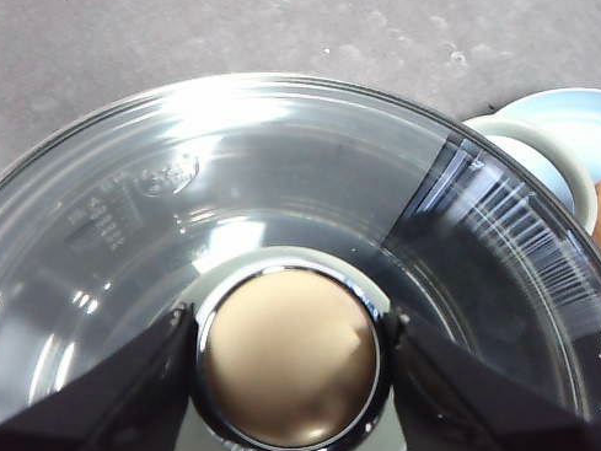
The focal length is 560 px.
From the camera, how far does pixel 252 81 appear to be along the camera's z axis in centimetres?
22.5

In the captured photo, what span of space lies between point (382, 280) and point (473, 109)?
0.21m

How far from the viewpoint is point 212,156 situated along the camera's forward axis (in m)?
0.23

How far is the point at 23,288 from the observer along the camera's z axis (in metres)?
0.21

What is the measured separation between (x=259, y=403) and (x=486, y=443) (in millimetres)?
45

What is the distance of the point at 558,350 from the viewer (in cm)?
19.9

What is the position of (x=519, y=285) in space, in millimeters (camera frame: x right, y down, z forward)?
(79, 22, 205)

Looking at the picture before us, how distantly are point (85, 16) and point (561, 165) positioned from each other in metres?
0.33

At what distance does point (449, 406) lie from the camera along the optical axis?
10.5 cm

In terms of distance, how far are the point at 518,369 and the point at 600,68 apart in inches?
11.76

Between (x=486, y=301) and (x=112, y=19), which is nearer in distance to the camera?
(x=486, y=301)

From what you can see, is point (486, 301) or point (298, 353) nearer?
point (298, 353)

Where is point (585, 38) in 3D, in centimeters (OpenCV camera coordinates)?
(21.3, -14.0, 41.9)

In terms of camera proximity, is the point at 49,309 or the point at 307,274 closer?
the point at 307,274

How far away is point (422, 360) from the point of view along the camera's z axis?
11.1 centimetres

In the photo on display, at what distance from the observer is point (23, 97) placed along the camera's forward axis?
0.36m

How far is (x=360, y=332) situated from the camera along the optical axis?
122 mm

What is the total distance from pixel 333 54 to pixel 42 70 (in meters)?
0.20

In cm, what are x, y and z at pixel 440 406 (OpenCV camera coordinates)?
(2.7, 3.4, 10.8)

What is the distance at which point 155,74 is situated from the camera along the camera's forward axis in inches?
14.86

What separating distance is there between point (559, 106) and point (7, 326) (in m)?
0.35

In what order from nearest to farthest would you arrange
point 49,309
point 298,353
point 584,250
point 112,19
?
point 298,353 → point 584,250 → point 49,309 → point 112,19

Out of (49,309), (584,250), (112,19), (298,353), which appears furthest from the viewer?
(112,19)
